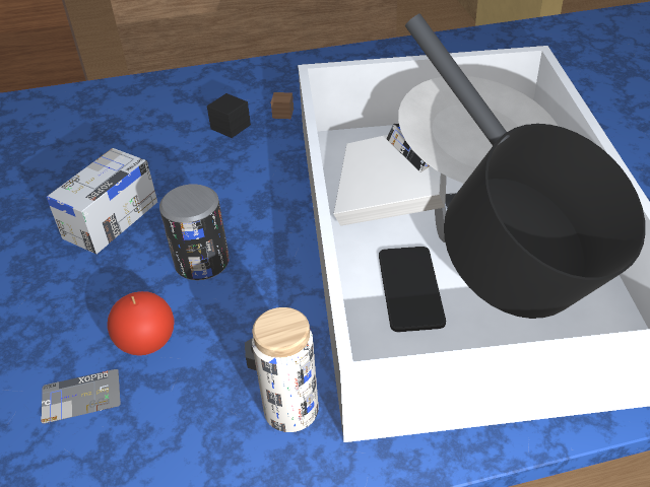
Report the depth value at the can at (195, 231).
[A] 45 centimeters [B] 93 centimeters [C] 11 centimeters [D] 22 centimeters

B

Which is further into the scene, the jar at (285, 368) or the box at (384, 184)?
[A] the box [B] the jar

A

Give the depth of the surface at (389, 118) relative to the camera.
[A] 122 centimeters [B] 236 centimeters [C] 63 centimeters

A

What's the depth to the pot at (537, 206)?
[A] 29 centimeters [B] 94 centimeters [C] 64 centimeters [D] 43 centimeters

B

